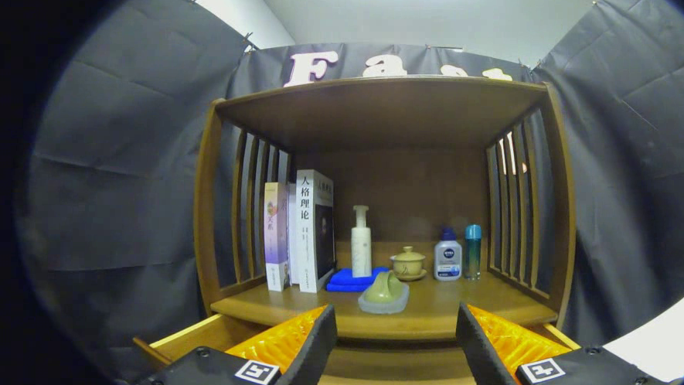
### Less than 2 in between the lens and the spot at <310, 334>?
nope

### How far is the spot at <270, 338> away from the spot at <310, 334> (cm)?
2.1 cm

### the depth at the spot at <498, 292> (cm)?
35.8 cm

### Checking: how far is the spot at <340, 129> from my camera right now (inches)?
20.2 in

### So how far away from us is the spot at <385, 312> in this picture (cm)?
33.3 cm

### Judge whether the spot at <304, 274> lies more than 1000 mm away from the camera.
nope

